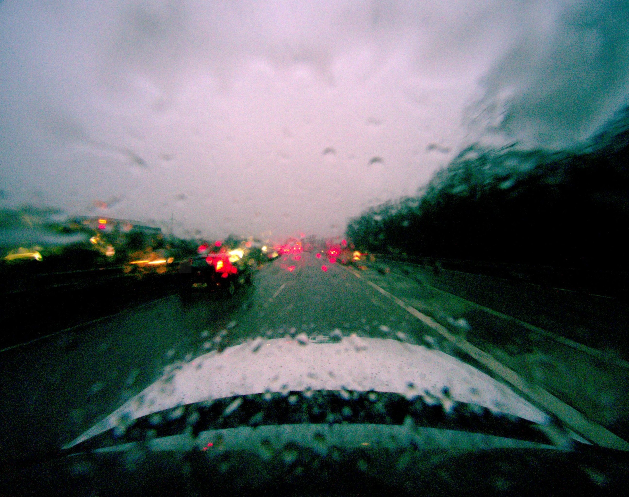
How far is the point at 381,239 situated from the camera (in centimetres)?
2086

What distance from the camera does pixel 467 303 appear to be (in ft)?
20.5

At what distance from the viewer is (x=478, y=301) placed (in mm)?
6297

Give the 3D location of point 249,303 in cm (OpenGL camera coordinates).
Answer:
(-194, -157, -661)

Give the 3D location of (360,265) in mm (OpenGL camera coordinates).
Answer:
(3757, -1636, -21047)

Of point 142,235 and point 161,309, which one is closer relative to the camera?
point 161,309

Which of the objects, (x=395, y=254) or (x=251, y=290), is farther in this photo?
(x=395, y=254)

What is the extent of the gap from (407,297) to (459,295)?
68.3 inches

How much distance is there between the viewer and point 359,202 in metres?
20.9

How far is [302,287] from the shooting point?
9188mm

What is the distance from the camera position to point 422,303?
625cm

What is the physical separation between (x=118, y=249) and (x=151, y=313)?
79.0ft

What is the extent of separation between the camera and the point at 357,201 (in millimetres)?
20871

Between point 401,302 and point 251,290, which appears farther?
point 251,290

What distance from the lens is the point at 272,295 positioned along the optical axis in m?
7.74

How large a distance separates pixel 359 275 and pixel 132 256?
24.1m

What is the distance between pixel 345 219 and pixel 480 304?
51.6 feet

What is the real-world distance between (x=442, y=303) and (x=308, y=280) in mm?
6201

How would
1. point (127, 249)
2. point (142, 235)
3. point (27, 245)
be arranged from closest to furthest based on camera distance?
point (127, 249), point (142, 235), point (27, 245)

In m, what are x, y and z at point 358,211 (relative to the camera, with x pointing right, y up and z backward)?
(3.48, 3.12, -20.93)

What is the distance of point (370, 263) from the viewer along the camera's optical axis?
2088 centimetres

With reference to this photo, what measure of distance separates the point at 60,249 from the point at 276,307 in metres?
60.4

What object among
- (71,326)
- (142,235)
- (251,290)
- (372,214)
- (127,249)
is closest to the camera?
(71,326)
